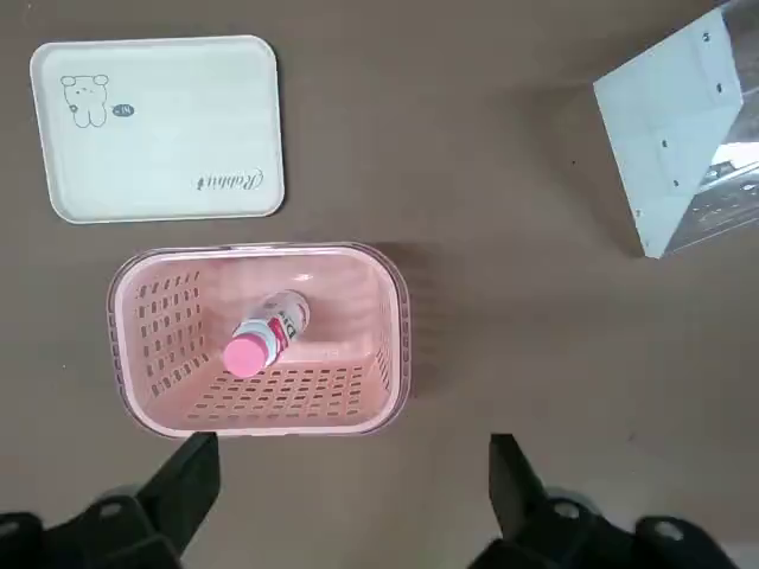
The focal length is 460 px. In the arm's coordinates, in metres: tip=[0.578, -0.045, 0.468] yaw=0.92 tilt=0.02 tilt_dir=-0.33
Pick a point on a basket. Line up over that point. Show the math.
Basket: at (257, 409)
Going straight down, the gripper lands at: (379, 278)
Error right in the picture ≈ -0.137 m
Error up in the picture ≈ -0.136 m
Picture right, in the arm's axes = (cos(yaw), sin(yaw)) = (cos(0.92), sin(0.92)) = (0.606, 0.796)
Picture up, in the arm's axes = (-sin(yaw), cos(yaw)) = (-0.796, 0.606)
Move = error right × picture right + error up × picture up = -0.137 × (0.606, 0.796) + (-0.136) × (-0.796, 0.606) = (0.025, -0.191) m
Goal = tip + move = (0.578, -0.045) + (0.025, -0.191) = (0.603, -0.236) m
Distance to move = √(0.025² + (-0.191)²) = 0.193 m
Lined up to begin with (within 0.02 m)? 0.193 ≥ 0.02, so no
